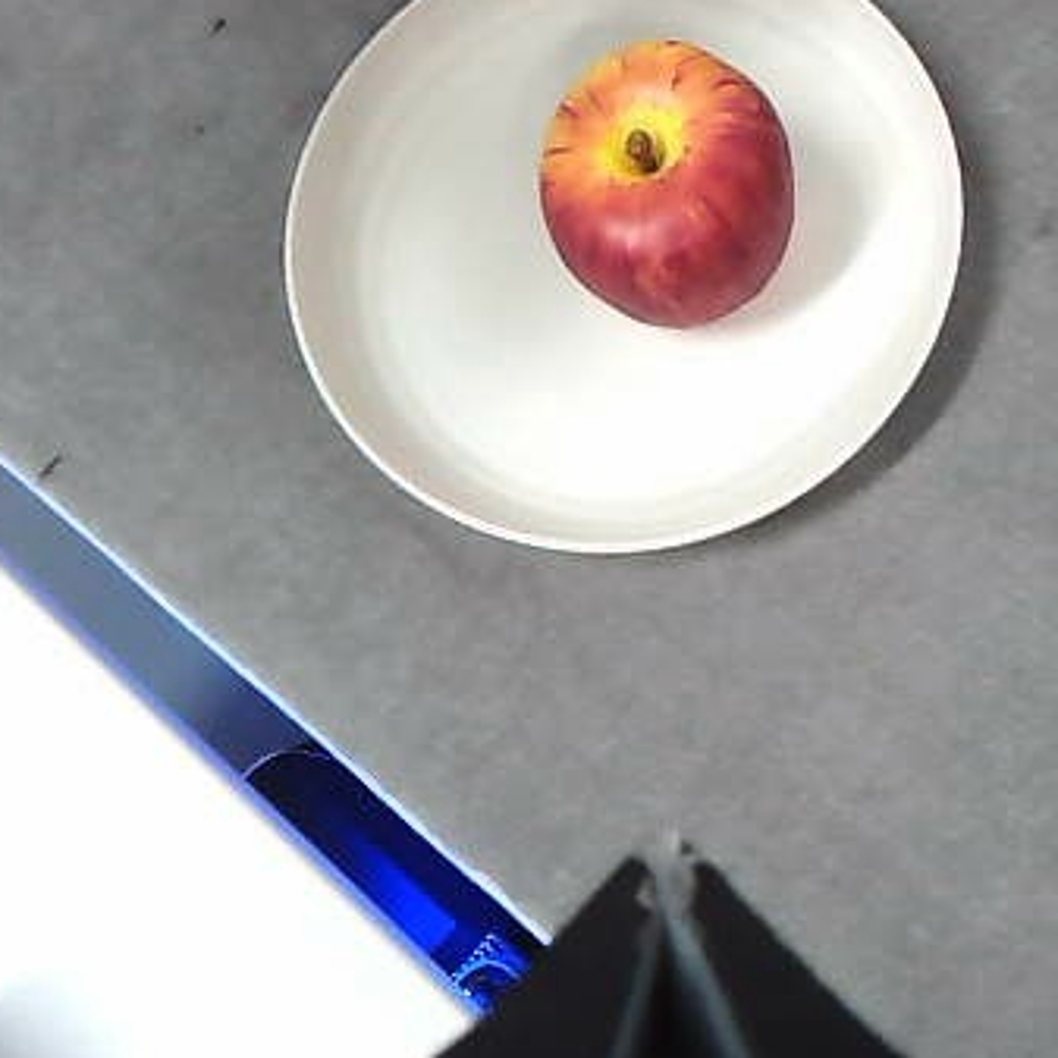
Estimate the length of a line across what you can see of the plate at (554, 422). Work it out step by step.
Real size ~ 20.3 cm
Opposite edges: (287, 237), (959, 237)
Size in pixels = 959 - 287 = 672 px
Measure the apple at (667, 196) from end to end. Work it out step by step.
Real size ~ 7.4 cm
Opposite edges: (667, 42), (667, 324)
Size in pixels = 324 - 42 = 282 px
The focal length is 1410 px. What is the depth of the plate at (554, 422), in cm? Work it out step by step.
Depth = focal length * real size / size in pixels = 1410 * 20.3 / 672 = 42.6 cm
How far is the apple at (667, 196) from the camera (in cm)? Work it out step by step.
Depth = focal length * real size / size in pixels = 1410 * 7.4 / 282 = 37.0 cm
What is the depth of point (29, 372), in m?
0.450
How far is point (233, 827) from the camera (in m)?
0.409
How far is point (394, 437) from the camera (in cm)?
42.2
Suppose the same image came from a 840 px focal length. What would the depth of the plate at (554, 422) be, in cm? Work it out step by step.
Depth = focal length * real size / size in pixels = 840 * 20.3 / 672 = 25.4 cm
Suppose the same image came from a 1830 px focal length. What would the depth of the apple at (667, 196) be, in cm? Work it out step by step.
Depth = focal length * real size / size in pixels = 1830 * 7.4 / 282 = 48.0 cm
